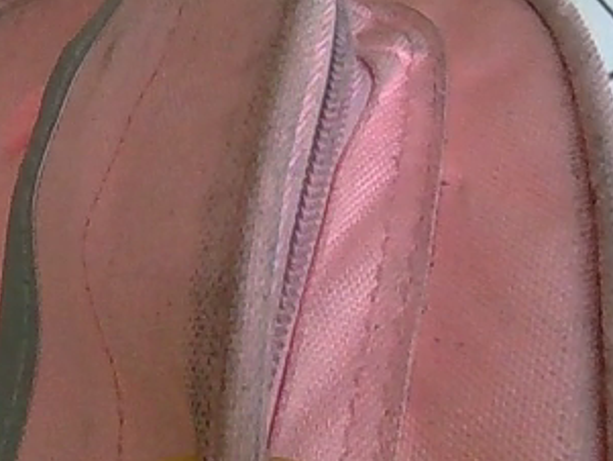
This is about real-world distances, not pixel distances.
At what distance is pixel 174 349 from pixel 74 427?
34 mm

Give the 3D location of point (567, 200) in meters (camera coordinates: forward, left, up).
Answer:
(0.115, -0.035, 0.004)

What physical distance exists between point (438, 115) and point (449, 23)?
1.9 cm

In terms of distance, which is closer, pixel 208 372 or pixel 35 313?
pixel 208 372

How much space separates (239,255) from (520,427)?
4.3 cm

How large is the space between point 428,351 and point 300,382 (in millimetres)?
19

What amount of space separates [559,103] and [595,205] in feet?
0.059

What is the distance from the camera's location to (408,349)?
11.5 cm

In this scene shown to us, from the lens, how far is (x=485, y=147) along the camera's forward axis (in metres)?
0.123

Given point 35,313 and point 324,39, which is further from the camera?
point 35,313

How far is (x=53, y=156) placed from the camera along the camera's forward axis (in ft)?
0.490

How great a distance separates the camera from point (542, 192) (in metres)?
0.117

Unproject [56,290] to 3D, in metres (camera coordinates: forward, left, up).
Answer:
(0.135, 0.043, -0.010)

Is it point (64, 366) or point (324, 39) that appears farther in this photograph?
point (64, 366)

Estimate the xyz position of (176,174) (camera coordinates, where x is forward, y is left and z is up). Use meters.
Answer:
(0.115, 0.019, 0.008)

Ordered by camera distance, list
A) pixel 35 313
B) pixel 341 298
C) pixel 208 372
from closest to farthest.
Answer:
1. pixel 208 372
2. pixel 341 298
3. pixel 35 313

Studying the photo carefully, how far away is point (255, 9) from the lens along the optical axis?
11.9 centimetres

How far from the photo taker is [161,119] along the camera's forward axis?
12.7cm

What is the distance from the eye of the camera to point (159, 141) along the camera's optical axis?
124 millimetres

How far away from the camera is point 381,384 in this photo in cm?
11.3

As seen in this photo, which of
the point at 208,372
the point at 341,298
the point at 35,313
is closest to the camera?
the point at 208,372

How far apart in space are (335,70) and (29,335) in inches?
2.87

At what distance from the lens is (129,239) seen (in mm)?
120
